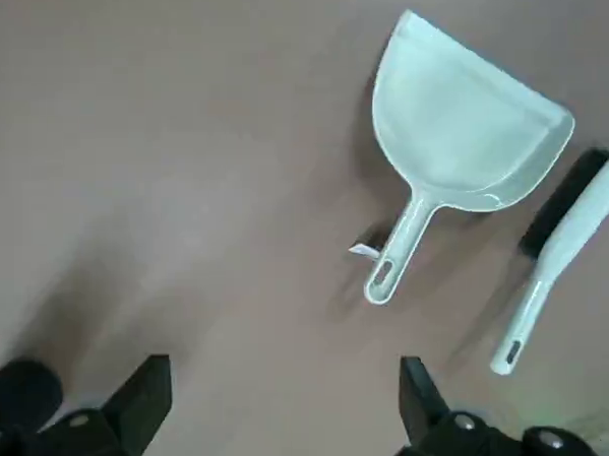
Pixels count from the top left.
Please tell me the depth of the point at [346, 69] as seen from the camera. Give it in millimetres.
437 mm.
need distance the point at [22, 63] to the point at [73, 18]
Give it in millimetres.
77 mm.
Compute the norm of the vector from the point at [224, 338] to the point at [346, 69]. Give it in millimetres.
361 mm.
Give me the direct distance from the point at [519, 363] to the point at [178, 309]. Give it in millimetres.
453 mm.
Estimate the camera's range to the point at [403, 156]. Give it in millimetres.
446 mm.
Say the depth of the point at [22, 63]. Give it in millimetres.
439 mm.
